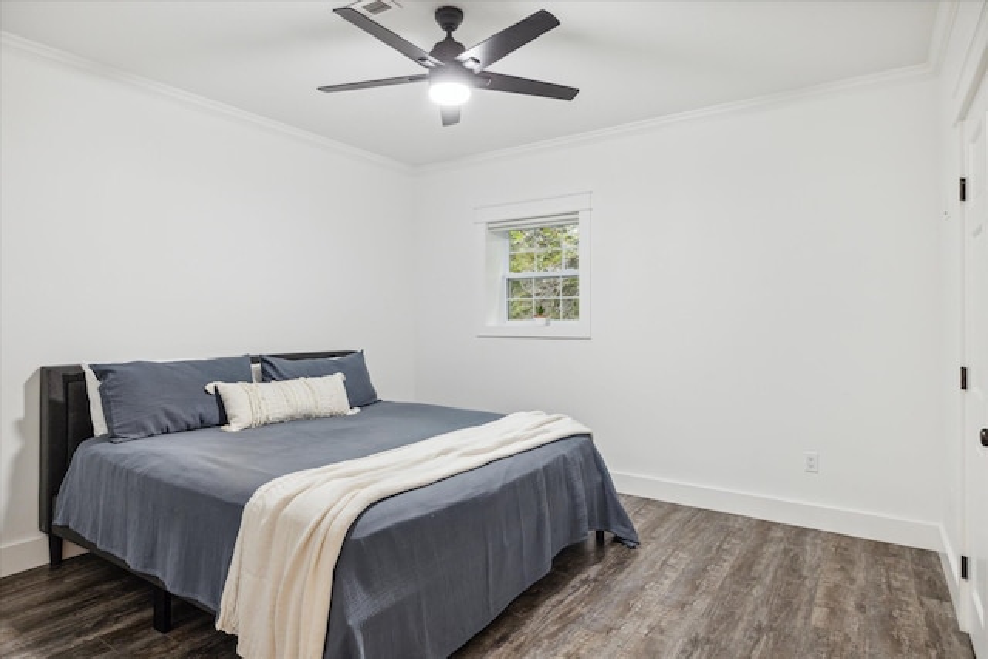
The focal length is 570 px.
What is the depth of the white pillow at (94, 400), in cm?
286.3
